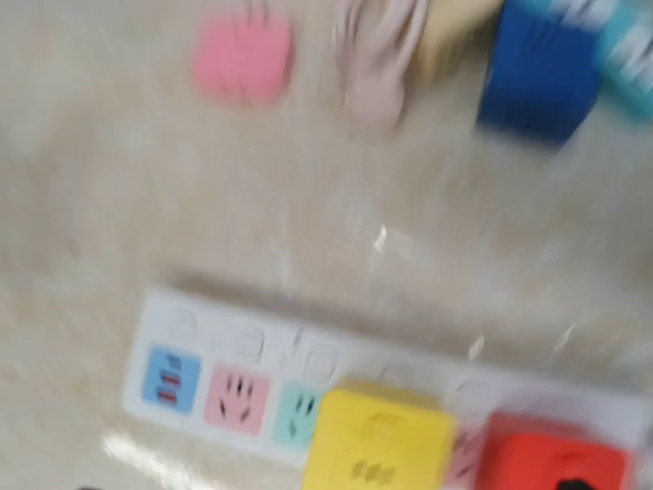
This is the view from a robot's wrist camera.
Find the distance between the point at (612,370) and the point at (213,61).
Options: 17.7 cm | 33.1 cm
33.1 cm
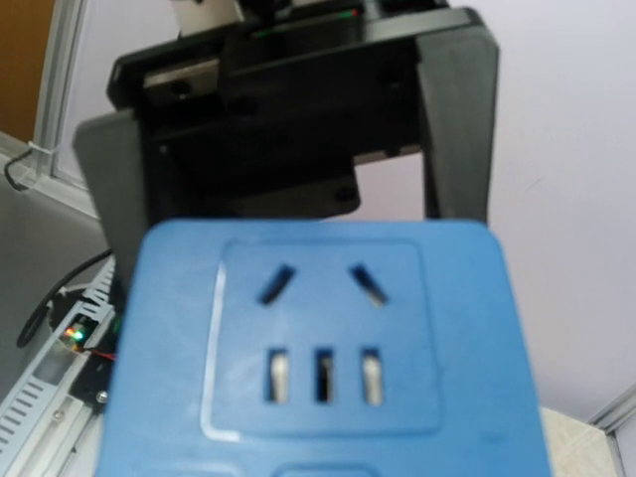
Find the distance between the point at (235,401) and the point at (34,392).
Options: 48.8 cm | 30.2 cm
48.8 cm
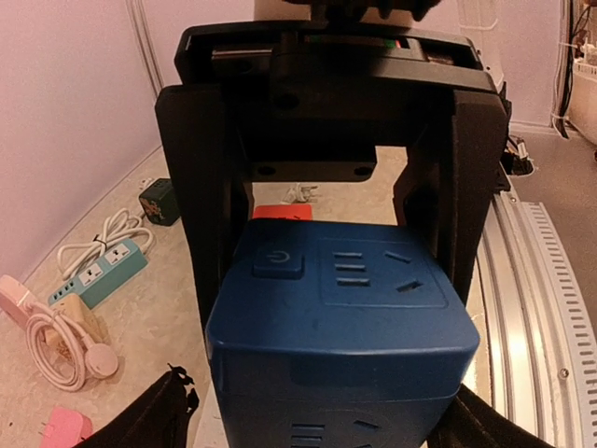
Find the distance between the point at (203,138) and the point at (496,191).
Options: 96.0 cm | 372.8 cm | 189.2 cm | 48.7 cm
48.7 cm
